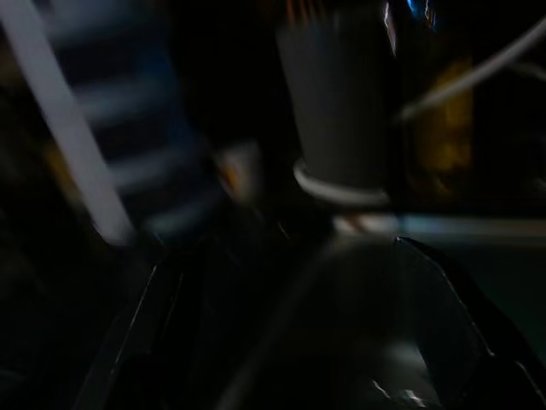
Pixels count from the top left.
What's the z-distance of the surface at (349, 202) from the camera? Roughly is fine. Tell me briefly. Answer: From the lens, the surface at (349, 202) is about 0.45m away.
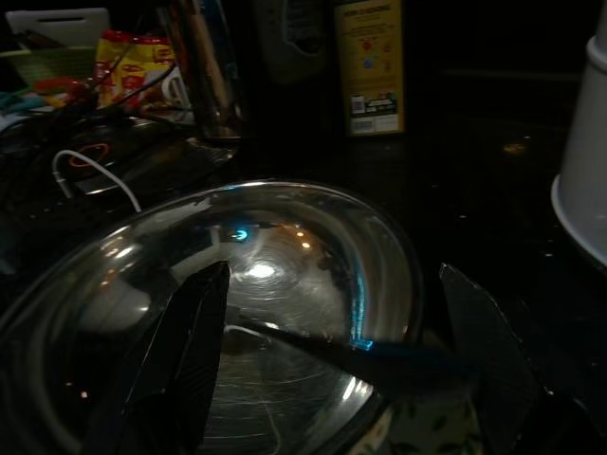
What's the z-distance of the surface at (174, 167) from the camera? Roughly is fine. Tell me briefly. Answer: From the lens, the surface at (174, 167) is about 0.39m away.
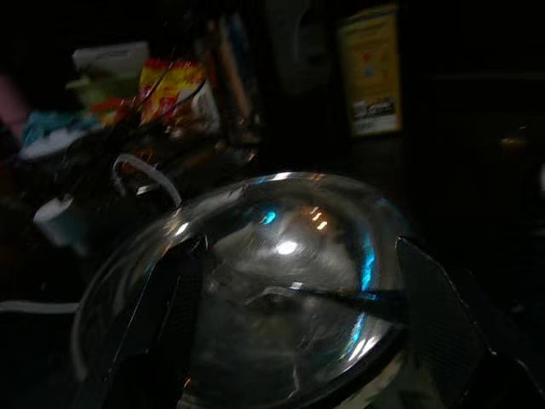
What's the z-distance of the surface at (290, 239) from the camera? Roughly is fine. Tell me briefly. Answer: From the lens, the surface at (290, 239) is about 0.20m away.
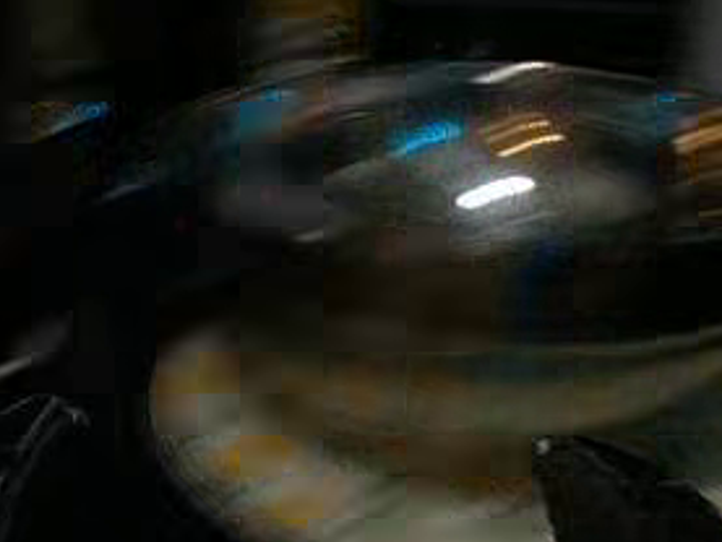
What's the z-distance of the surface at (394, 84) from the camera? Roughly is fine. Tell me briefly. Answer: From the lens, the surface at (394, 84) is about 0.34m away.
